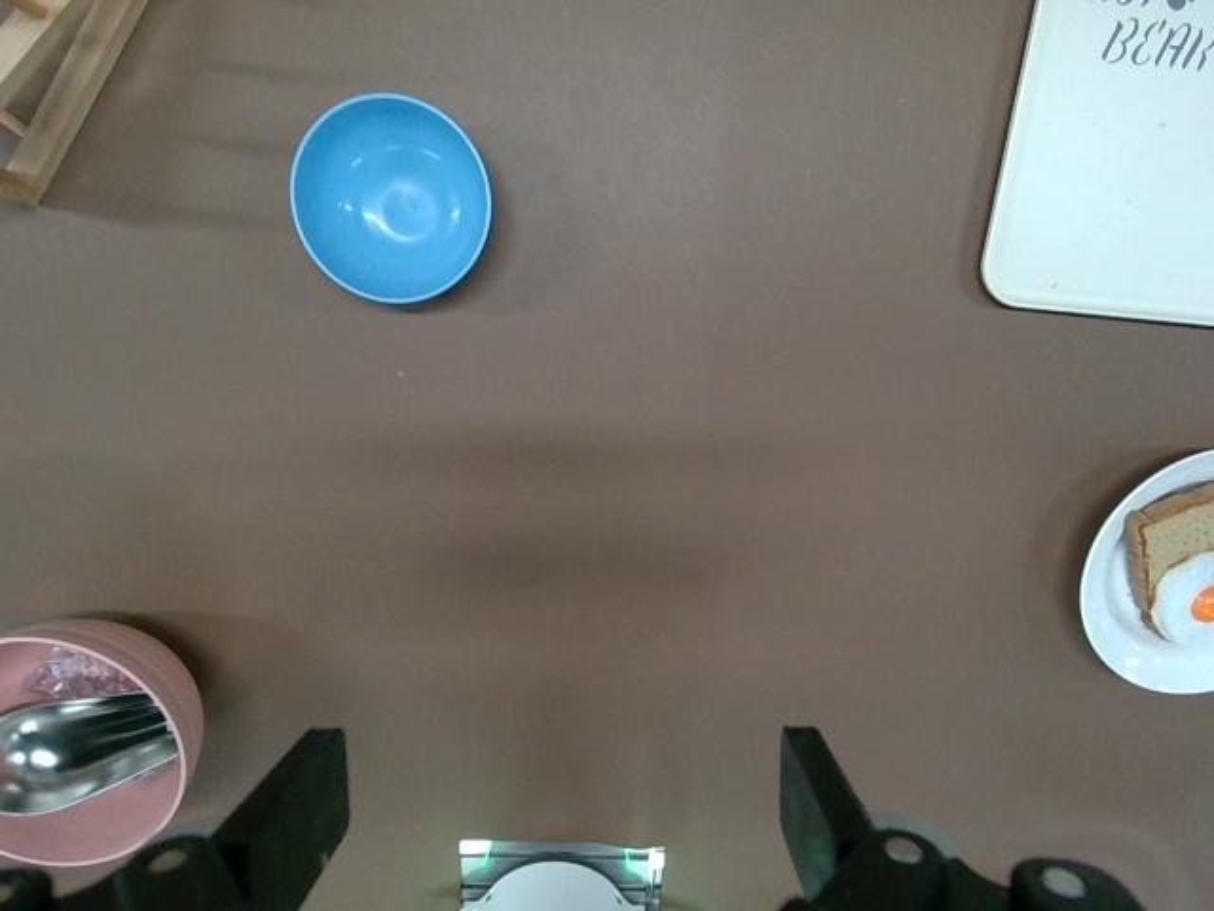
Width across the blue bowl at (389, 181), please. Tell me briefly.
133 millimeters or so.

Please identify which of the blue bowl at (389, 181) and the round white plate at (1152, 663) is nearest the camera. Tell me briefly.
The blue bowl.

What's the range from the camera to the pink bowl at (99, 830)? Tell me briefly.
587 millimeters or so.

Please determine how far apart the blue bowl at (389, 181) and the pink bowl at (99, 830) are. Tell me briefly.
Roughly 562 millimeters.

